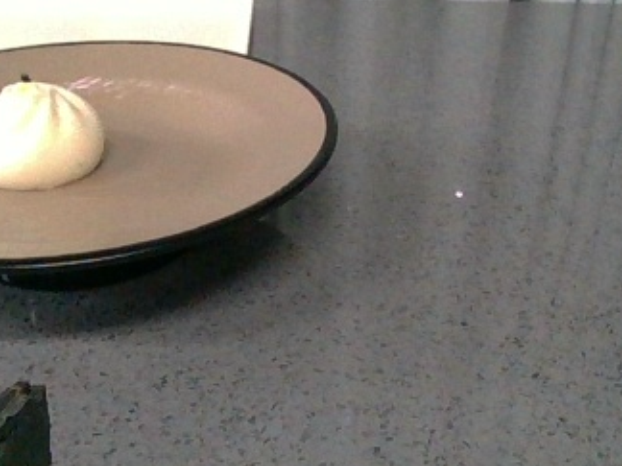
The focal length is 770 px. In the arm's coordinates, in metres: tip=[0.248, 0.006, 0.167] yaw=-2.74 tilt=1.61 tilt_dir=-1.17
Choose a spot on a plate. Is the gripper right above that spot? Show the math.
Plate: pixel (225, 140)
Where the gripper would land: below the picture
Offset right in the picture ≈ -0.038 m
Offset up in the picture ≈ 0.259 m
Picture right, in the arm's axes = (cos(yaw), sin(yaw)) = (cos(-2.74), sin(-2.74)) = (-0.920, -0.391)
Picture up, in the arm's axes = (-sin(yaw), cos(yaw)) = (0.391, -0.920)
Move = offset right × picture right + offset up × picture up = -0.038 × (-0.920, -0.391) + 0.259 × (0.391, -0.920) = (0.136, -0.223) m
Goal = tip + move = (0.248, 0.006) + (0.136, -0.223) = (0.384, -0.217) m
Length of the move = √(0.136² + (-0.223)²) = 0.261 m
Lined up (within 0.02 m)? 0.261 ≥ 0.02, so no
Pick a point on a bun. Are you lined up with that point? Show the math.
Bun: pixel (33, 135)
Where the gripper would land: below the picture
Offset right in the picture ≈ -0.111 m
Offset up in the picture ≈ 0.214 m
Picture right, in the arm's axes = (cos(yaw), sin(yaw)) = (cos(-2.74), sin(-2.74)) = (-0.920, -0.391)
Picture up, in the arm's axes = (-sin(yaw), cos(yaw)) = (0.391, -0.920)
Move = offset right × picture right + offset up × picture up = -0.111 × (-0.920, -0.391) + 0.214 × (0.391, -0.920) = (0.186, -0.153) m
Goal = tip + move = (0.248, 0.006) + (0.186, -0.153) = (0.434, -0.147) m
Length of the move = √(0.186² + (-0.153)²) = 0.241 m
Lined up (within 0.02 m)? 0.241 ≥ 0.02, so no
